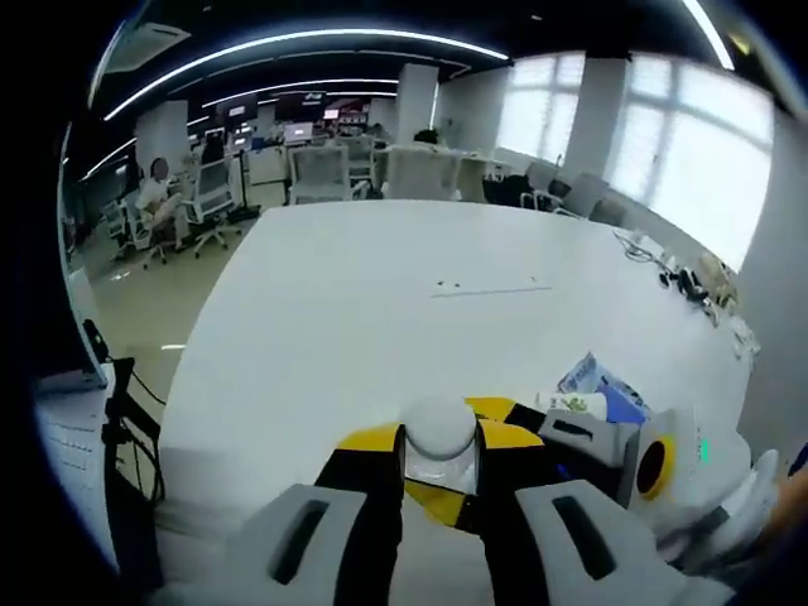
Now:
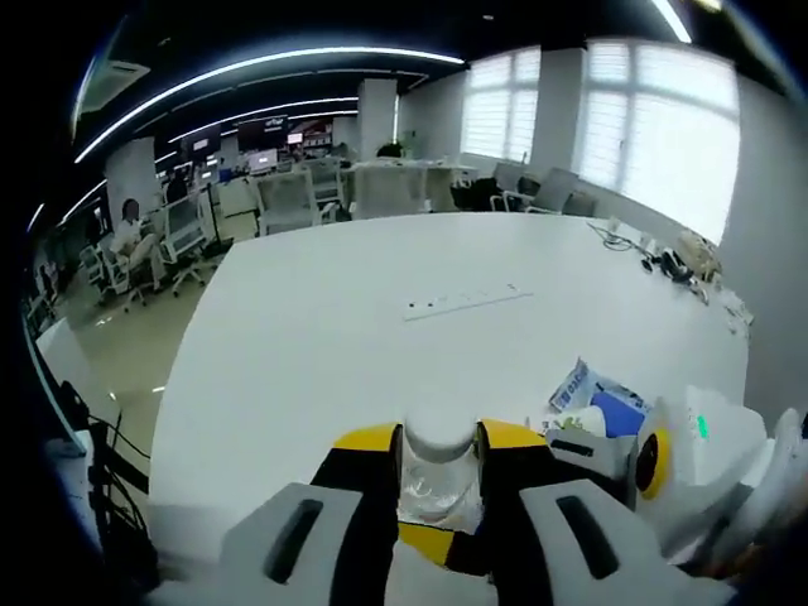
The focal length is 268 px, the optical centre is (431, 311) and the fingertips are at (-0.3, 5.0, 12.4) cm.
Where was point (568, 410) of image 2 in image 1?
[575, 393]
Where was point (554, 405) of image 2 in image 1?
[562, 389]
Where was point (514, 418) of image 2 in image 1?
[525, 394]
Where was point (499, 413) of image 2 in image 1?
[509, 389]
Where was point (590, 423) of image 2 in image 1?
[593, 407]
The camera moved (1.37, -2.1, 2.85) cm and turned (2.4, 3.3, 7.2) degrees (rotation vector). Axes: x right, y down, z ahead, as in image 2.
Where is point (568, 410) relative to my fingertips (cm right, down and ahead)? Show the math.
In image 1: (575, 393)
Lens distortion: too large to triangulate
Depth ~ 30.3 cm
Right of the camera ~ 18.1 cm
Down from the camera ~ 13.1 cm
From the fingertips = (right, down, depth) - fingertips = (18.1, 13.1, 30.3) - (-0.3, 5.0, 12.4) = (18.4, 8.1, 17.9) cm
If I closed now, would that point be between the fingertips? no
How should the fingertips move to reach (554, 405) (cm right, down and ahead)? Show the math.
In image 1: (562, 389)
Lens distortion: too large to triangulate
Depth ~ 30.6 cm
Right of the camera ~ 16.0 cm
Down from the camera ~ 12.2 cm
From the fingertips = (right, down, depth) - fingertips = (16.0, 12.2, 30.6) - (-0.3, 5.0, 12.4) = (16.3, 7.2, 18.2) cm
If I closed now, would that point be between the fingertips? no
